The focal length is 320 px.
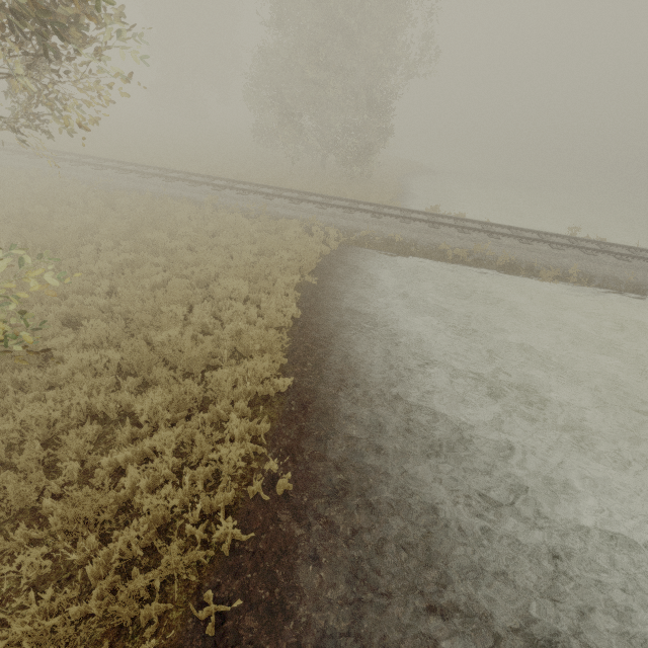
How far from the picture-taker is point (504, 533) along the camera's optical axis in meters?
5.05

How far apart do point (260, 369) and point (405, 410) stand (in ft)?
10.3

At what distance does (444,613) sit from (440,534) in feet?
3.13

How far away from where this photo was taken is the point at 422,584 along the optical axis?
4.34 m

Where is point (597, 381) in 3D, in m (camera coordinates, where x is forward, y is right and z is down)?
(8.80, 7.44, 1.55)

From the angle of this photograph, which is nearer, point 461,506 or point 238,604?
point 238,604

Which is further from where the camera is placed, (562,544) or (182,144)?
(182,144)

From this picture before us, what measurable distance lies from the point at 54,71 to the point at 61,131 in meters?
3.77

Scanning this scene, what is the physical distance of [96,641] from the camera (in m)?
3.52

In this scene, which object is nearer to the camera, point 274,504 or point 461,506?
point 274,504

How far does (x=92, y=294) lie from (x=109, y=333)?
2.28m

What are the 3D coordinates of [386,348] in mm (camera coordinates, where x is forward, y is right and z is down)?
(8562, 1646, 656)

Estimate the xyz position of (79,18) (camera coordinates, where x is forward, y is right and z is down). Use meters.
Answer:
(5.27, -3.97, -4.96)

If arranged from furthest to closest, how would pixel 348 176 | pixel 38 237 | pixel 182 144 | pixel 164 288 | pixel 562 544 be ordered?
pixel 182 144 > pixel 348 176 > pixel 38 237 > pixel 164 288 > pixel 562 544

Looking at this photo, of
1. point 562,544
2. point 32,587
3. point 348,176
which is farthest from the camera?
point 348,176

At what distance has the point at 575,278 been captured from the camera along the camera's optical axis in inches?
524

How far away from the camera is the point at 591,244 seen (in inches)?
637

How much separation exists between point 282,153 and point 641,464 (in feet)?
112

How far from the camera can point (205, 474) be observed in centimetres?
501

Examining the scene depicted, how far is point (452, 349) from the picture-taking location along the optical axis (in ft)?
29.5

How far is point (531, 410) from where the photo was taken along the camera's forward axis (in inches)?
293

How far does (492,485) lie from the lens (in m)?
5.70
